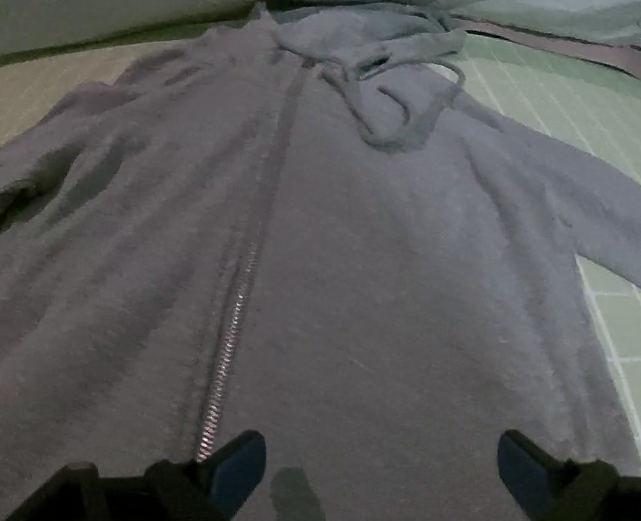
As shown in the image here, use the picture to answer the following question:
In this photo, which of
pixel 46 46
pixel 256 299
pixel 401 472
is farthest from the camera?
pixel 46 46

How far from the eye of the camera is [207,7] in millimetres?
449

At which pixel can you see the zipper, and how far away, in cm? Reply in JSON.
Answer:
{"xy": [230, 340], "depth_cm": 20.4}

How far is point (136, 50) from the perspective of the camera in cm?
47.0

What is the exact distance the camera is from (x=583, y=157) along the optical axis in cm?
32.5

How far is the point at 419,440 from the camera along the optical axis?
0.175m

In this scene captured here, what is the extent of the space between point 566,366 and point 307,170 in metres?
0.187

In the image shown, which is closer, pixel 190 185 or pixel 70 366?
pixel 70 366

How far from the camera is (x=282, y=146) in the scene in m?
0.304

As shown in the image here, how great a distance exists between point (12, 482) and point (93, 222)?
15.4 centimetres

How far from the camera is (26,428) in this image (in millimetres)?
168

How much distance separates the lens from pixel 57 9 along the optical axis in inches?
16.55

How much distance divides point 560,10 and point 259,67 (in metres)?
0.381

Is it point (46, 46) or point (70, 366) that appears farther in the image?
point (46, 46)

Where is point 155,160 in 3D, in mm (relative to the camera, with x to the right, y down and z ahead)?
(-111, -69, 296)

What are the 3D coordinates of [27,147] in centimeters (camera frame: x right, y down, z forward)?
(-25.1, -10.3, 33.3)

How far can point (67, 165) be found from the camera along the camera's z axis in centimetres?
29.2

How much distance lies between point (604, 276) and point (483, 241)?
0.086m
